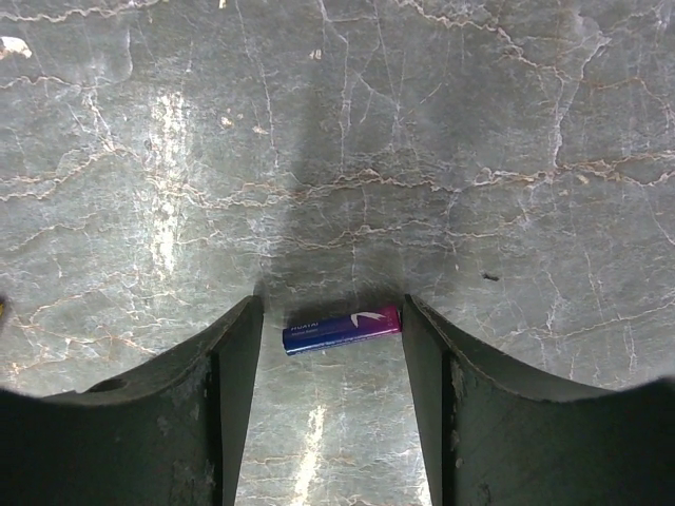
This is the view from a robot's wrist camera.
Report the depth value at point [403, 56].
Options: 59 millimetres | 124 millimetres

124 millimetres

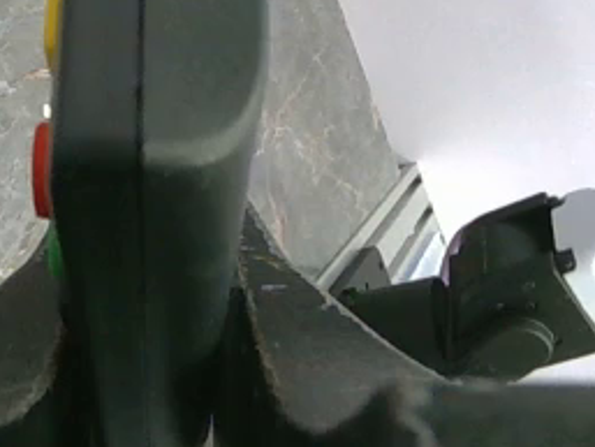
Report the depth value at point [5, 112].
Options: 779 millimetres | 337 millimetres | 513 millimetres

337 millimetres

